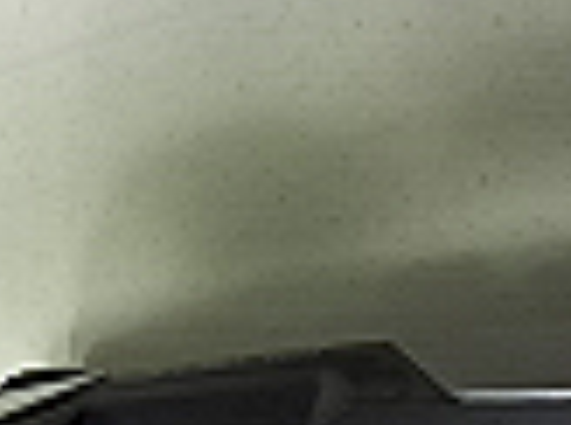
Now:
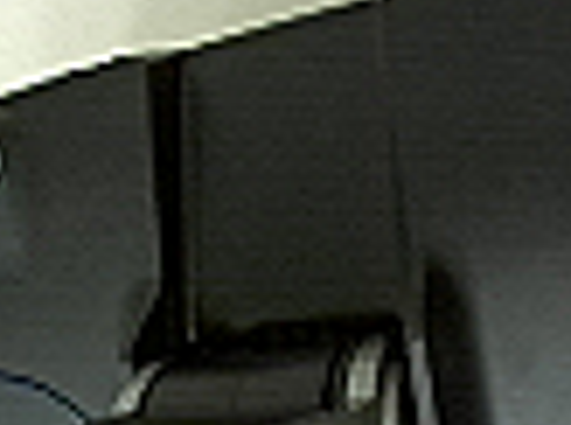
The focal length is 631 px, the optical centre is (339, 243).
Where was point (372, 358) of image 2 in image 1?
out of view
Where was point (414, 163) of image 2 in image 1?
out of view
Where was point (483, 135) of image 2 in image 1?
out of view
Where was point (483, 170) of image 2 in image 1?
out of view
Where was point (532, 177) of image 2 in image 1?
out of view
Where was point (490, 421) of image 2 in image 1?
out of view
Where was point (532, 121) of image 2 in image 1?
out of view
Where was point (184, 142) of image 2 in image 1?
out of view
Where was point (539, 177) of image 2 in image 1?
out of view
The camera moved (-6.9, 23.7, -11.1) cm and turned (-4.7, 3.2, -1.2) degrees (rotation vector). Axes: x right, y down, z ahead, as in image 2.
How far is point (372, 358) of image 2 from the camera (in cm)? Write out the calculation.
In image 1: out of view, so can't triangulate
Depth by eye ≈ 35.2 cm
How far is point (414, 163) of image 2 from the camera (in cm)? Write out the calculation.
In image 1: out of view, so can't triangulate
Depth by eye ≈ 41.2 cm
